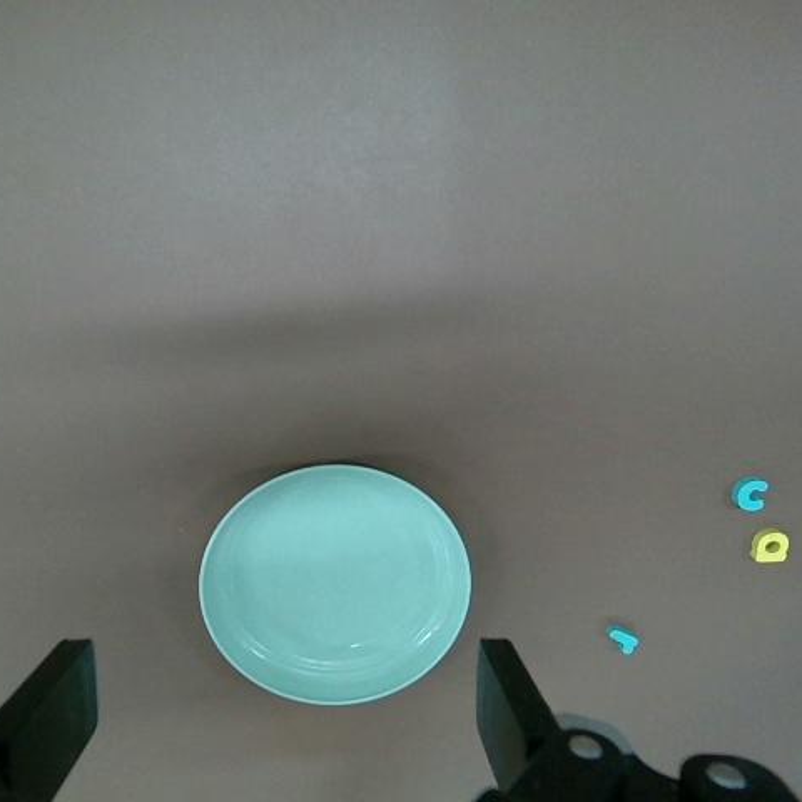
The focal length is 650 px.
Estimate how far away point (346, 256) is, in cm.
43.1
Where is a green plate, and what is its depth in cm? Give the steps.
Position in the image: (333, 583)
Opposite edges: (199, 584), (470, 584)
Apparent size = 470 − 199 = 271 px
Actual size ≈ 19.7 cm
Depth = focal length × actual size / apparent size = 650 × 19.7 / 271 = 47.3 cm
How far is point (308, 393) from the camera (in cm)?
45.6
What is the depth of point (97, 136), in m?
0.407
